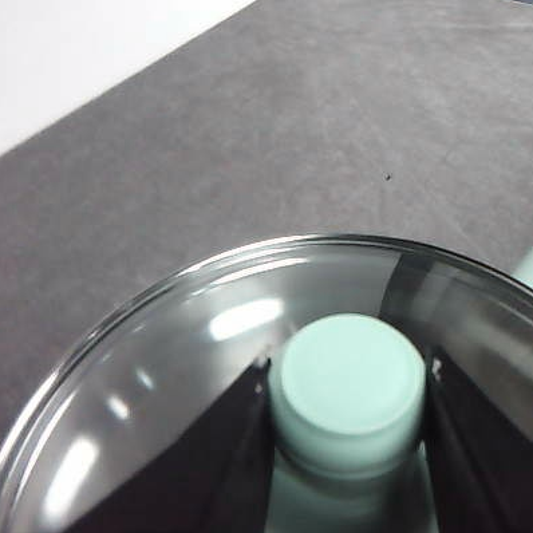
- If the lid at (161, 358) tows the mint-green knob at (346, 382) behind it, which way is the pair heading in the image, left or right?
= left
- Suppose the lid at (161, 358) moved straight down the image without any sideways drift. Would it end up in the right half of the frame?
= no
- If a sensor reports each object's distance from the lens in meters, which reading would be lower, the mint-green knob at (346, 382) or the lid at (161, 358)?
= the mint-green knob
